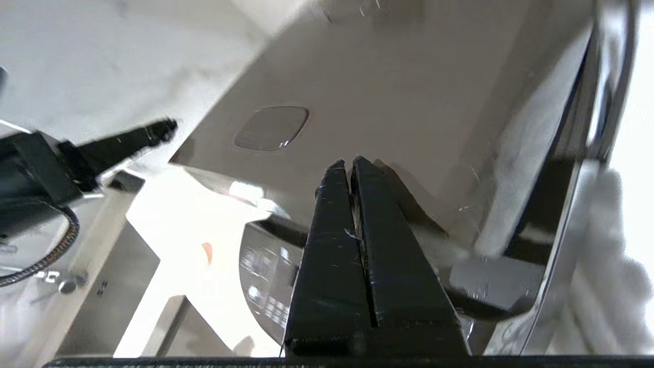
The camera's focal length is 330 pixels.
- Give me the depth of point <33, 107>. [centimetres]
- 53.6 cm
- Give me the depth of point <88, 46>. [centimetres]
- 56.6 cm
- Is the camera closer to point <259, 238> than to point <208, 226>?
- yes
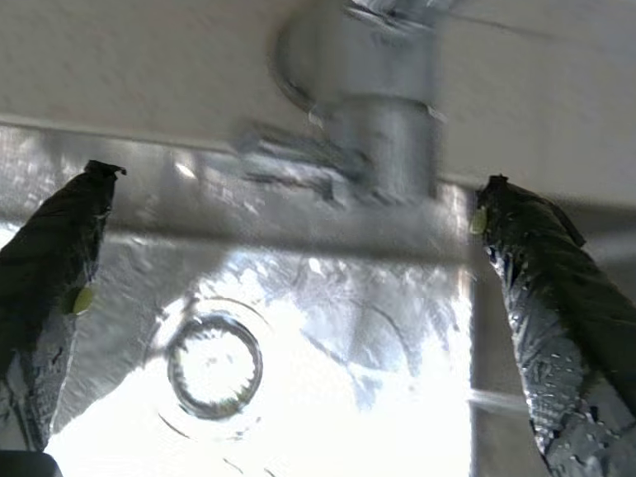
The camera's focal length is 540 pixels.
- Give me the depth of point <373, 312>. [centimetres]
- 48.7 cm
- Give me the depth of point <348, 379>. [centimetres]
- 47.2 cm
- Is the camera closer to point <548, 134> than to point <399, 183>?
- no
